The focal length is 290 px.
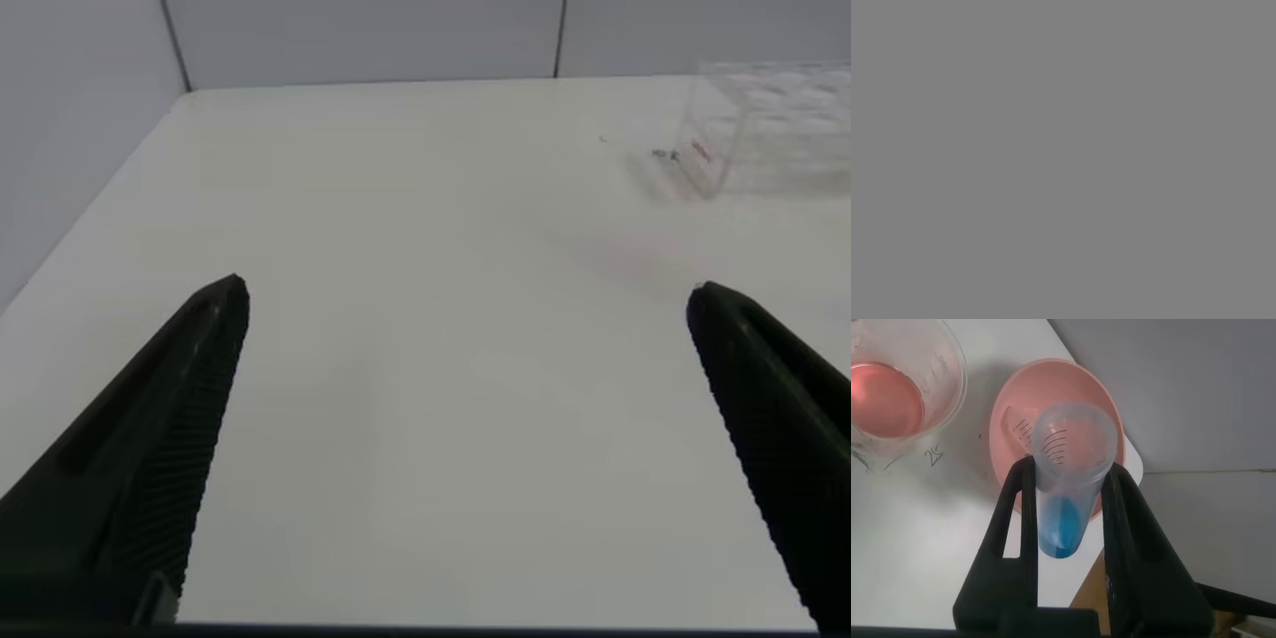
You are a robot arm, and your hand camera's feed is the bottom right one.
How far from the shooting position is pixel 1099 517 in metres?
0.384

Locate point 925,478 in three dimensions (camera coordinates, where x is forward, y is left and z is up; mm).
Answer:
(247, 122, 0)

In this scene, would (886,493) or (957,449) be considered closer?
(886,493)

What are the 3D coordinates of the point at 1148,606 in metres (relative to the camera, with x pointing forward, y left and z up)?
(0.068, -0.020, -0.030)

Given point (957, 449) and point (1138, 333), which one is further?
point (1138, 333)

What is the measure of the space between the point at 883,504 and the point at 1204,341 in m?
0.314

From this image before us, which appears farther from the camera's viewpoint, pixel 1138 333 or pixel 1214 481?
pixel 1214 481

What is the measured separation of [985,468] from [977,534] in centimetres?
6.4

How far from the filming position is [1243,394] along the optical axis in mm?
287

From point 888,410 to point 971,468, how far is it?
0.282 ft

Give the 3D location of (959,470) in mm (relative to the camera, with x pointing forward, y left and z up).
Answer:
(266, 99, 8)

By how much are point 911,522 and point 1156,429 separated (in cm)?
30.4

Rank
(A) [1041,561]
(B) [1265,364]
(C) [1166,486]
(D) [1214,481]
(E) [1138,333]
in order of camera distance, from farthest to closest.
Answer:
(C) [1166,486] → (D) [1214,481] → (A) [1041,561] → (E) [1138,333] → (B) [1265,364]

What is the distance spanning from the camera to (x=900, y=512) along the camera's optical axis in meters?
0.235

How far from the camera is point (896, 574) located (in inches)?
9.11

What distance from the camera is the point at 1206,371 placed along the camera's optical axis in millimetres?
289

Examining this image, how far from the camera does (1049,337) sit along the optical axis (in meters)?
0.335

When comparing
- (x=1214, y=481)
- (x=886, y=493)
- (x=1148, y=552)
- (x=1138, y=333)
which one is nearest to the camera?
(x=1148, y=552)

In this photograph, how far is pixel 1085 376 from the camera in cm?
27.4

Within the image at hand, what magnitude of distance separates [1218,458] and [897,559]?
367mm

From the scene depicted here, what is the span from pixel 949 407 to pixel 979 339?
7.8 cm

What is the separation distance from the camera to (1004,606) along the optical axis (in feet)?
0.221

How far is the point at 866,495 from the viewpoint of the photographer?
21.9 cm
